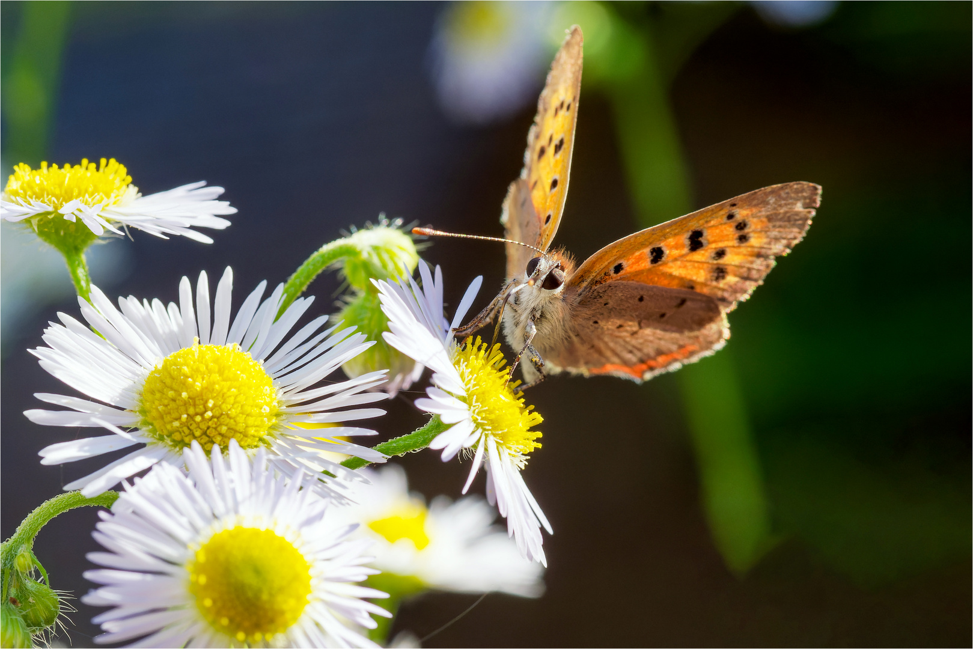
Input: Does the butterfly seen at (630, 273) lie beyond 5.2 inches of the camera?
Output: no
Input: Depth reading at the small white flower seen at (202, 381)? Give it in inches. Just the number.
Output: 1.6
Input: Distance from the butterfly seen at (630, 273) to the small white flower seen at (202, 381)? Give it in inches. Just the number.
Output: 1.0
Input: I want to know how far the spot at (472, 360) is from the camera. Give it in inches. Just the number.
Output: 1.9
